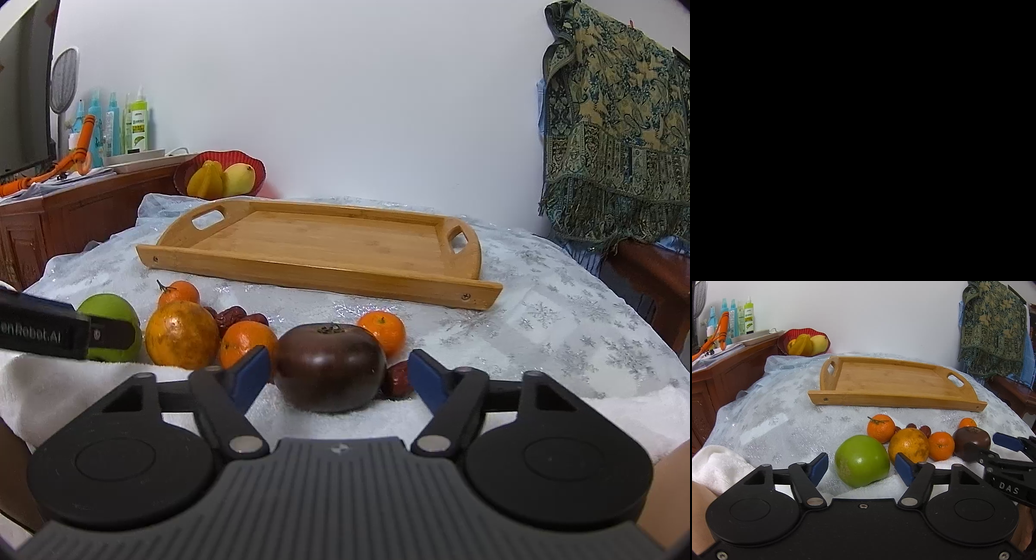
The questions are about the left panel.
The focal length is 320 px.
what depth is the point at <167, 261> at
Use centimeters.
32.0
What's the z-distance of the dark purple tomato at <330, 367> from the camera (centimeters)?
15.8
distance from camera to the point at <310, 271> (centimeters)?
28.7
Which one is farther, camera-wise: the point at <302, 270> or the point at <528, 277>?
point at <528, 277>
If I'm looking through this camera, how far away is the point at <591, 126> (centimeters)?
51.0
Tell me whether the point at <436, 26> is closer to the camera than the point at <345, 268>.
No.
What is the direct line distance between the dark purple tomato at <330, 367> and the point at <167, 261> (centimeters)?
25.4
